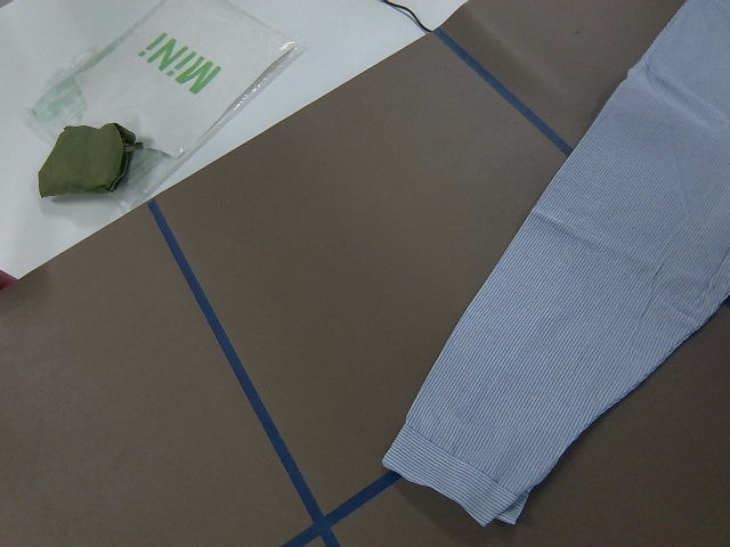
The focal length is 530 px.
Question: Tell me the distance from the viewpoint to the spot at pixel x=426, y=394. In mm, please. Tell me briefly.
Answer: Roughly 467 millimeters.

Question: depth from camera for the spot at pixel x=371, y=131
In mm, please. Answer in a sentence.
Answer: It's about 601 millimeters away.

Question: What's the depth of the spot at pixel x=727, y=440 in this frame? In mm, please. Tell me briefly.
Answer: Maybe 421 millimeters.

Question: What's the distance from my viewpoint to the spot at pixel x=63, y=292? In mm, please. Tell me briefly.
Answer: Around 575 millimeters.

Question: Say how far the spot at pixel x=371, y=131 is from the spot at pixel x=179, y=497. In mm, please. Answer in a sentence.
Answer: They're about 420 millimeters apart.

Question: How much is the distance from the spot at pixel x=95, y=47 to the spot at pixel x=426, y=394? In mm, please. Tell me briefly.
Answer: Roughly 822 millimeters in a straight line.

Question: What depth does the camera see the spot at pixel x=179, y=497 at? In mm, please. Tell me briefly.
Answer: Depth: 468 millimeters.

